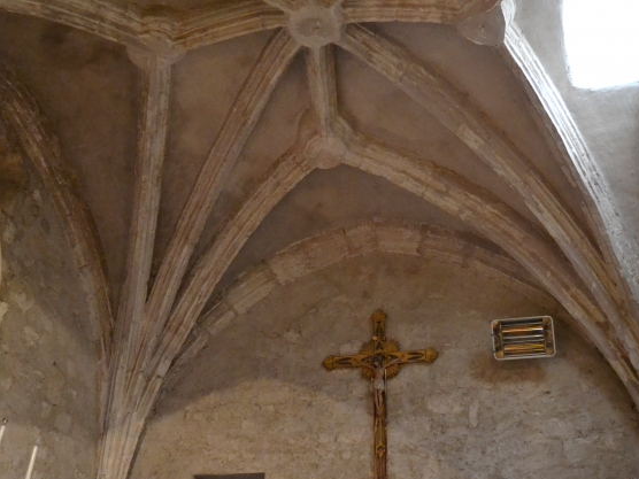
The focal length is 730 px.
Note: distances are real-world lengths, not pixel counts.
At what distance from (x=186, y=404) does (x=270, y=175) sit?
215cm

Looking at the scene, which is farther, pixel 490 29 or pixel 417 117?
pixel 417 117

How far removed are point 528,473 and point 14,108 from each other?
4.71 meters

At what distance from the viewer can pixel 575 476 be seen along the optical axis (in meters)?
5.27

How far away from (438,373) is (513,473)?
0.98m

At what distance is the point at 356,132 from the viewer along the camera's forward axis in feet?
20.1

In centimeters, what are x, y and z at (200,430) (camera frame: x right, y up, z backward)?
(-102, -163, -623)

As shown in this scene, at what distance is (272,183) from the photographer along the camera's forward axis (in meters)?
6.34

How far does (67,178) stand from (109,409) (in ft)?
6.44

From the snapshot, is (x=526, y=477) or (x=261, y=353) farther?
(x=261, y=353)

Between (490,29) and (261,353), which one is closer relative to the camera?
(490,29)

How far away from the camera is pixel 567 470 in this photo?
530 centimetres

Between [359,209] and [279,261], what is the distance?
888 mm

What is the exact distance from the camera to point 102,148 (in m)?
6.07

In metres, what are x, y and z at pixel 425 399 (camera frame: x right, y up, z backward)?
(0.86, -1.29, -5.92)

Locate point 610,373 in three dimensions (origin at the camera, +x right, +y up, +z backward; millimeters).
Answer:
(2214, -1023, -5588)

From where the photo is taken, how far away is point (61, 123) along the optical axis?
5915 mm

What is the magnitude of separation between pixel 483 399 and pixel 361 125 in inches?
95.2

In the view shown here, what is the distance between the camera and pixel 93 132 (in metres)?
5.99

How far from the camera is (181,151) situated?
242 inches

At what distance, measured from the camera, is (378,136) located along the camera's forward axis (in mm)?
6115
